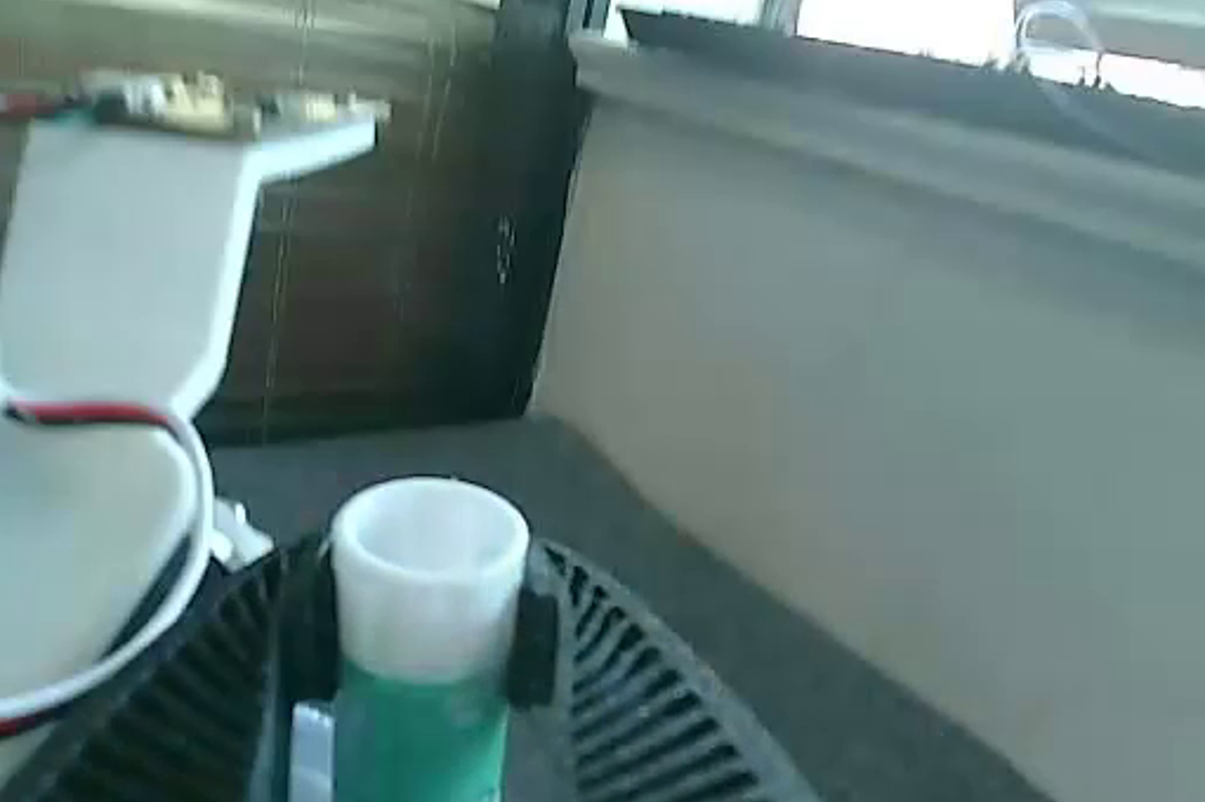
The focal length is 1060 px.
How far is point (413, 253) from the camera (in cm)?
75.1
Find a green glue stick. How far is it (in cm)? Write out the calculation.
Position in the image: (446, 725)
Opposite edges: (336, 701), (505, 701)
Span in pixels = 505 - 336 = 169 px
Actual span ≈ 1.9 cm
Distance from the camera = focal length × actual span / span in pixels = 1060 × 1.9 / 169 = 11.9 cm
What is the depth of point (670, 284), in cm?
67.8
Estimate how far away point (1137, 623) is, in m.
0.444
